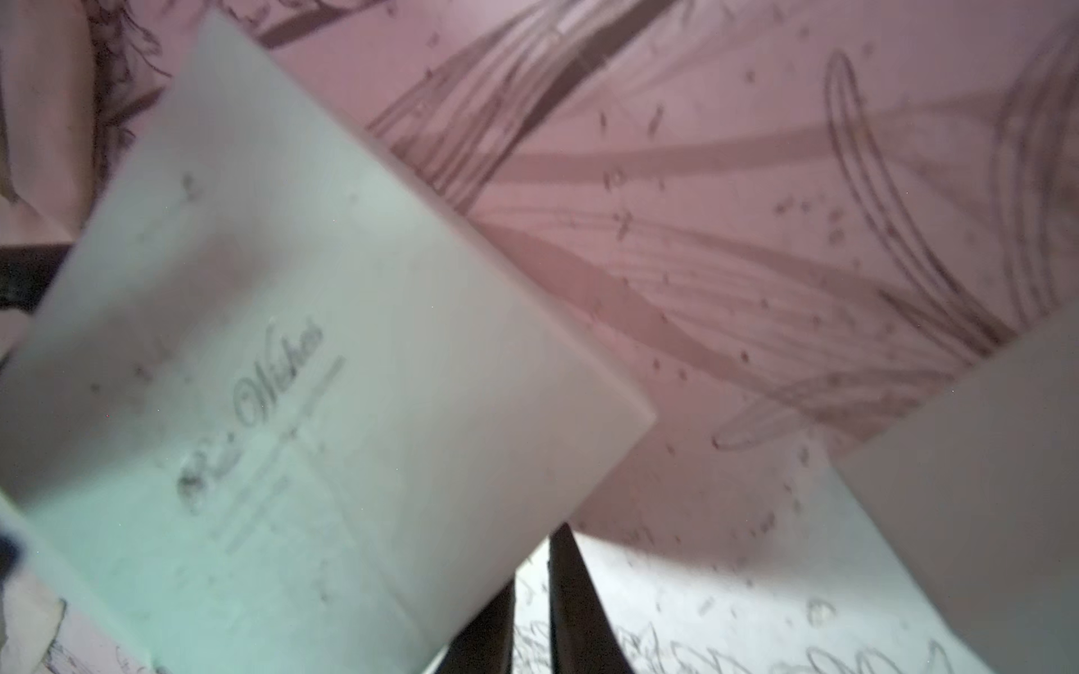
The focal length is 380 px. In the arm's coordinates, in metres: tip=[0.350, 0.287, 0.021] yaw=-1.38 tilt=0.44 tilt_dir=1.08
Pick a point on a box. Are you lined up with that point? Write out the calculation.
Box: at (293, 379)
Going straight down, the gripper lands at: (545, 519)
Gap right in the image: about -0.031 m
Gap up in the image: about 0.048 m
Image right, in the arm's axes = (cos(yaw), sin(yaw)) = (cos(-1.38), sin(-1.38)) = (0.190, -0.982)
Image up, in the arm's axes = (-sin(yaw), cos(yaw)) = (0.982, 0.190)
Move = gap right * image right + gap up * image up = -0.031 * (0.190, -0.982) + 0.048 * (0.982, 0.190) = (0.041, 0.040) m
New position = tip + move = (0.350, 0.287) + (0.041, 0.040) = (0.391, 0.327) m
Length of the move = sqrt(0.041^2 + 0.040^2) = 0.057 m
Lined up (within 0.02 m)? 0.057 >= 0.02, so no
